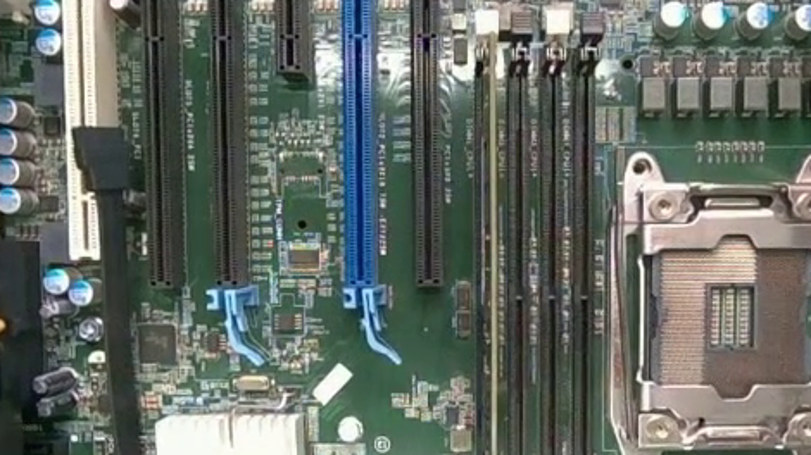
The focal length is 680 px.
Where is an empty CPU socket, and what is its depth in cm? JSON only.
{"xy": [732, 309], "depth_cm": 21.5}
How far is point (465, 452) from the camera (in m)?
0.220
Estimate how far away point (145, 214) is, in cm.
21.7
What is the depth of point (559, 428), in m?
0.217
